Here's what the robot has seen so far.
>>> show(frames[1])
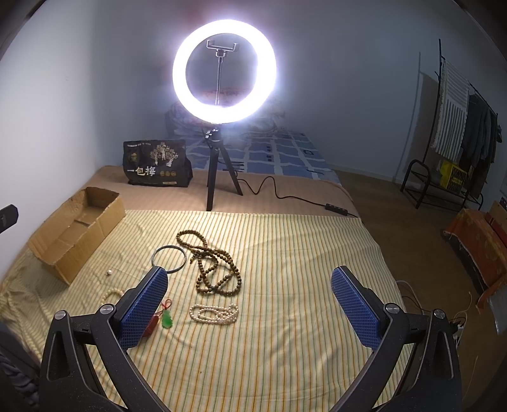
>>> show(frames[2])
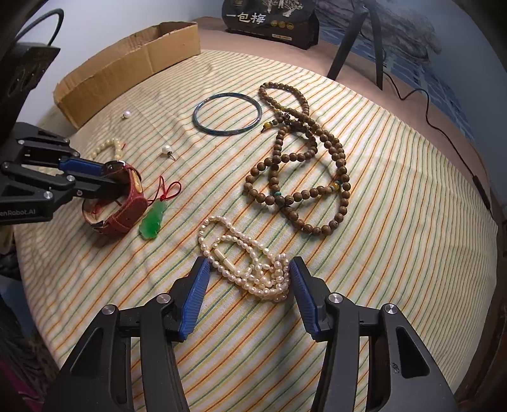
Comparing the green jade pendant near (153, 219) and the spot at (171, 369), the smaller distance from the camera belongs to the spot at (171, 369).
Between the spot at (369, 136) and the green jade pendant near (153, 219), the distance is 221 millimetres.
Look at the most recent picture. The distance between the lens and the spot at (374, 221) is 130 millimetres.
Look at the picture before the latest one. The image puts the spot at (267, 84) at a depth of 331 millimetres.
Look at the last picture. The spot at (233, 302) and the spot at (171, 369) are 70 millimetres apart.
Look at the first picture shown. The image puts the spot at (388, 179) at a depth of 1727 millimetres.
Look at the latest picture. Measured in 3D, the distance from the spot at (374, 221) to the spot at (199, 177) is 141 millimetres.
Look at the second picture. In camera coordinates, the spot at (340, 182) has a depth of 138 millimetres.
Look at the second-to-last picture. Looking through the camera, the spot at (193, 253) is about 362 millimetres away.
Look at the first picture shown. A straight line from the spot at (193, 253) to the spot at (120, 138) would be 759 millimetres long.
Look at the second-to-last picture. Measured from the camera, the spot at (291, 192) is 592 millimetres away.
